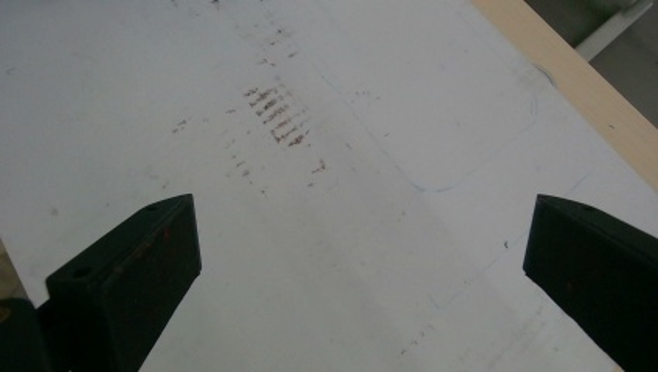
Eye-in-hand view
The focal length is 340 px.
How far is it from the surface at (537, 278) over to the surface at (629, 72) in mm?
It comes to 1792mm.
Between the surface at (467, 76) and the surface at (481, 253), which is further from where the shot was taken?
It would be the surface at (467, 76).
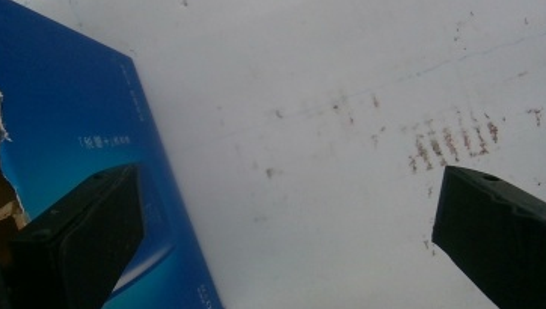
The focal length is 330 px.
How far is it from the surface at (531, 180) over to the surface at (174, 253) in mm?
It comes to 288mm.
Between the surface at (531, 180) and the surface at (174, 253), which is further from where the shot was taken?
It would be the surface at (531, 180).
